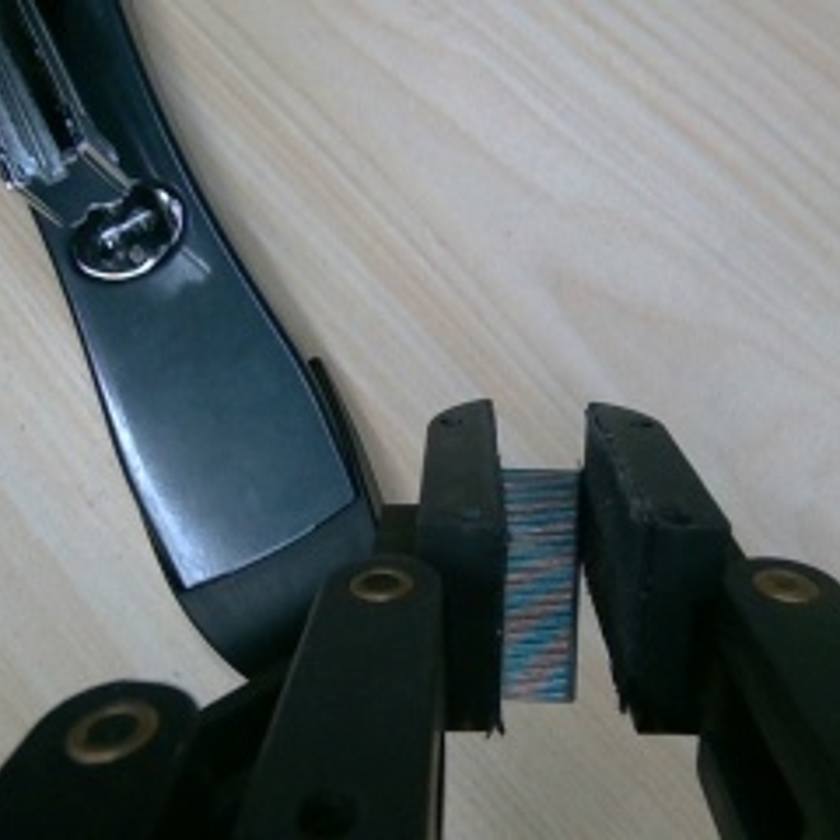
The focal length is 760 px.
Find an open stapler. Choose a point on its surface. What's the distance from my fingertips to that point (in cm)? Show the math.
Where the fingertips would meet: pixel (535, 464), depth: about 11.2 cm
Open stapler: pixel (201, 421), depth: about 16.7 cm
Forward = object depth - fingertip depth = 16.7 - 11.2 = 5.5 cm
Right of the fingertips: about -6.9 cm
Down from the fingertips: about -0.6 cm
Straight-line distance = sqrt(forward^2 + right^2 + down^2) = sqrt(5.5^2 + (-6.9)^2 + (-0.6)^2) = 8.8 cm
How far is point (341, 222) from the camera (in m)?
0.19
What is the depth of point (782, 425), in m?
0.17
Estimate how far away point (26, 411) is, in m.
0.19
